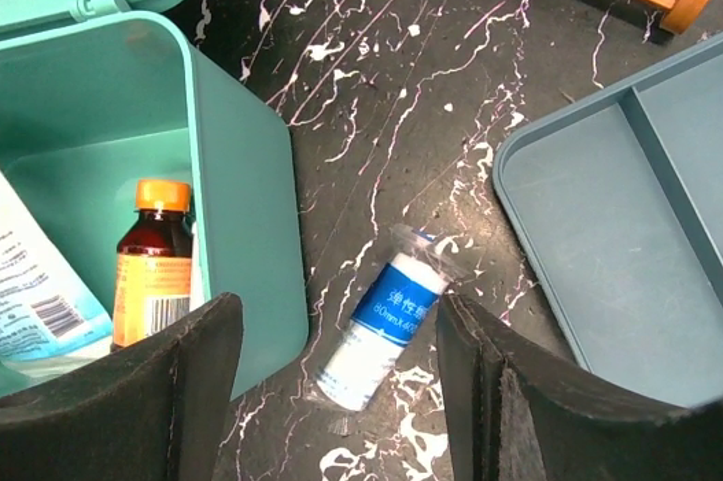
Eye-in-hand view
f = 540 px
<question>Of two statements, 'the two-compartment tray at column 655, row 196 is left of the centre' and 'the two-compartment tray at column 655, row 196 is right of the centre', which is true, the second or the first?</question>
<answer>The second</answer>
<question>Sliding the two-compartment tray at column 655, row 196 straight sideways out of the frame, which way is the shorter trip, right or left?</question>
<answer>Right</answer>
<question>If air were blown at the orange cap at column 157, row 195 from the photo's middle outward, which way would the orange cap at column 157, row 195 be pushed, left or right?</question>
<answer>Left</answer>
